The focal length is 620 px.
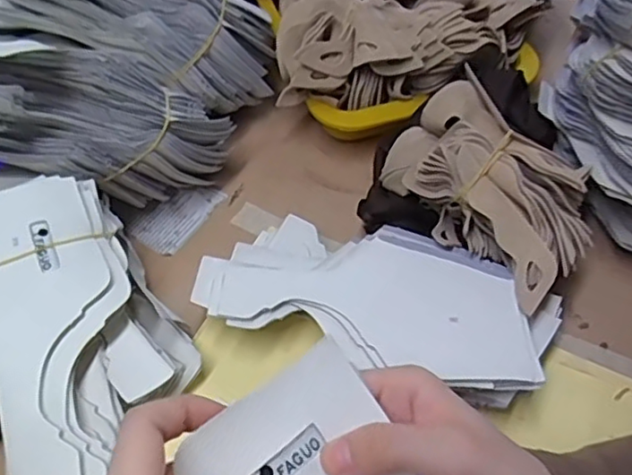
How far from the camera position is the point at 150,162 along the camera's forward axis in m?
0.439

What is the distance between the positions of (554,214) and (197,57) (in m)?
0.278

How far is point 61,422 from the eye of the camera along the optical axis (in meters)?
0.337

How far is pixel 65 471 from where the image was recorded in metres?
0.325

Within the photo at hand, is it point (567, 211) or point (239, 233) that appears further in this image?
point (239, 233)

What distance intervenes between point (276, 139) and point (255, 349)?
0.196 meters

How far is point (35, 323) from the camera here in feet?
1.153

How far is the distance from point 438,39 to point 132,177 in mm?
244

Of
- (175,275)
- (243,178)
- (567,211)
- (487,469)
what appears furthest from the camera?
(243,178)

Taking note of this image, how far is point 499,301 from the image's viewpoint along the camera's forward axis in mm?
398

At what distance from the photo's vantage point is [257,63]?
1.655ft

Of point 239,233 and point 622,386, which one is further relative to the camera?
point 239,233

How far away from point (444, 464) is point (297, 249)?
8.96 inches

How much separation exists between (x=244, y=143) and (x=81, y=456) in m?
0.291

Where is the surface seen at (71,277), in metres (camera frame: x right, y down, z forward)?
(-0.150, 0.024, 0.371)

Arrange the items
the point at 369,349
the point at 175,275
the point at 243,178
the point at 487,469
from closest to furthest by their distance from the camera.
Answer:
the point at 487,469
the point at 369,349
the point at 175,275
the point at 243,178

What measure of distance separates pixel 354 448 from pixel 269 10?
0.444 meters

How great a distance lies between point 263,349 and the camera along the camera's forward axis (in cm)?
42.5

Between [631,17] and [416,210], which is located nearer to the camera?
[631,17]

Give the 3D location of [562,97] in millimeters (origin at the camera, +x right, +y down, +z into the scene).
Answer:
(175, -99, 461)

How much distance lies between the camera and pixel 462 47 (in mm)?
480

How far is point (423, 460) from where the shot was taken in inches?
9.53

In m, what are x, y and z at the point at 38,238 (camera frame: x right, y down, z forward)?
(-0.172, 0.001, 0.376)
